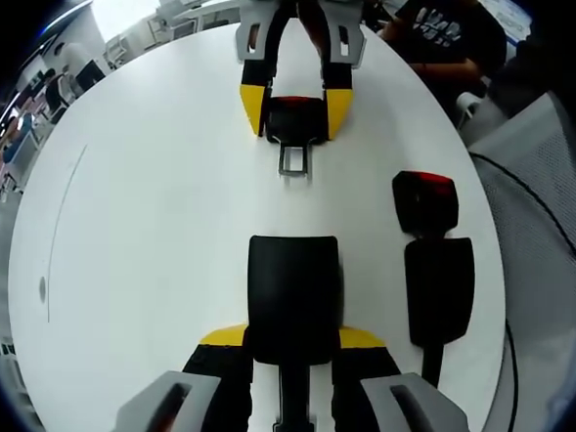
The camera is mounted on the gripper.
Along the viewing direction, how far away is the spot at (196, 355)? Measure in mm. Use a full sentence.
From where the picture was taken, the spot at (196, 355) is about 66 millimetres away.
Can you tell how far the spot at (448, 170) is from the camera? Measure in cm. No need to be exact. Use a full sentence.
In this image, the depth of the spot at (448, 170) is roughly 17 centimetres.
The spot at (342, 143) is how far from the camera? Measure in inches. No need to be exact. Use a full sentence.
From the lens, the spot at (342, 143) is about 7 inches away.
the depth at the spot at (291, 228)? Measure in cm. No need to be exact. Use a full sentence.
The estimated depth of the spot at (291, 228) from the camera is 15 centimetres.
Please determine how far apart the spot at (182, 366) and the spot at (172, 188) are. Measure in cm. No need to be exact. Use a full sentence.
As the crow flies, the spot at (182, 366) to the spot at (172, 188) is 15 centimetres.
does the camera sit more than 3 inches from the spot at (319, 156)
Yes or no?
yes
